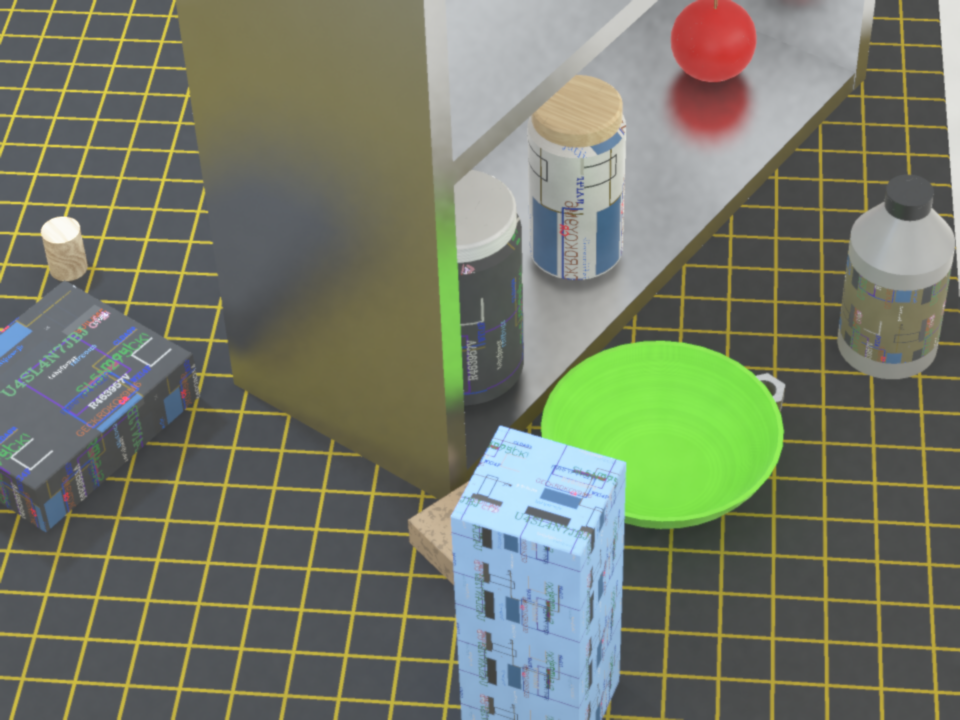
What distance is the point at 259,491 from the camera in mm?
1476

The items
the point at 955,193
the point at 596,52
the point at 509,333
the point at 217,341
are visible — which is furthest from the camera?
the point at 955,193

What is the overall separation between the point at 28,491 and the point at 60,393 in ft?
0.26

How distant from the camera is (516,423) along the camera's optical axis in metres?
1.49

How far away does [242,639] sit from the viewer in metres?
1.39

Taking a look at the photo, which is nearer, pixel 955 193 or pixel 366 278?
pixel 366 278

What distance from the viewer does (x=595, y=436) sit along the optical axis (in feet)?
4.88

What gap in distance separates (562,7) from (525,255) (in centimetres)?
27.1

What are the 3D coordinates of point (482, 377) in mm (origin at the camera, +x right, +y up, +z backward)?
(2, -11, -1475)

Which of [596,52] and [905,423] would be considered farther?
[905,423]

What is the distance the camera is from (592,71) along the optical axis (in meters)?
1.73

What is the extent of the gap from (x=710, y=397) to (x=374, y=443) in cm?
22.2

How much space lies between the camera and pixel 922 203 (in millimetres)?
1442

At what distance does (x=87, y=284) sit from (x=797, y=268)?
50.1 centimetres

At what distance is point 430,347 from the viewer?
1364mm

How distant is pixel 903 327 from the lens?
1.49m

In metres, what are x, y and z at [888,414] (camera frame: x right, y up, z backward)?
(0.270, -0.036, -1.508)
